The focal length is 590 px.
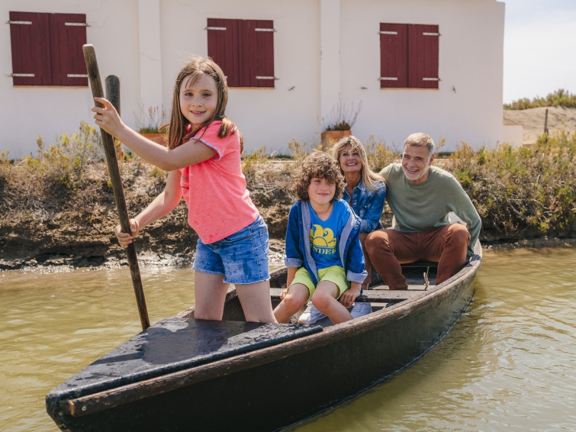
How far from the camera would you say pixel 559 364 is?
421 cm

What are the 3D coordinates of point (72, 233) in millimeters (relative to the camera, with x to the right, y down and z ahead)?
(-2883, 240, 7954)

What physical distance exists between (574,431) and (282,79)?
30.9 feet

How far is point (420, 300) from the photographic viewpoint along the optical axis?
4.02 meters

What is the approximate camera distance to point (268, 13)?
11507 mm

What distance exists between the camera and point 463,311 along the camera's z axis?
5.53 meters

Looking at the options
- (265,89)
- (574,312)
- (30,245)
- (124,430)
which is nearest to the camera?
(124,430)

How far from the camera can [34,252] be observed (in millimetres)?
7843

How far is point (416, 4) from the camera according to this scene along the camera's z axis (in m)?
12.1

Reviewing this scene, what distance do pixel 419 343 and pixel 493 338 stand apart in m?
0.85

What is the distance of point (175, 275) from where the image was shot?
24.0 ft

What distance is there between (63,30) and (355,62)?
555cm

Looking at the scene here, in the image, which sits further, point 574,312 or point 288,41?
point 288,41

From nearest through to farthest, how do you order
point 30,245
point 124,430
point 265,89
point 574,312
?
point 124,430 → point 574,312 → point 30,245 → point 265,89

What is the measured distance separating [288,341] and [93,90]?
153cm

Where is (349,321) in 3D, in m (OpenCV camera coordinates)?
(0.35, 0.61, 3.40)

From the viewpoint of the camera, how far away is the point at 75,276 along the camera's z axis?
7.30m

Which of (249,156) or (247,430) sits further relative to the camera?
(249,156)

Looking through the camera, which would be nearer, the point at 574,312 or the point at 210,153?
the point at 210,153

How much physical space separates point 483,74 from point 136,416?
38.8 ft

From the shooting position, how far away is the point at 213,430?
280cm

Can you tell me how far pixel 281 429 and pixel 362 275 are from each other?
116cm

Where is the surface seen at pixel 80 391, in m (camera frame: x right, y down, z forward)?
(-0.81, 0.69, 2.33)
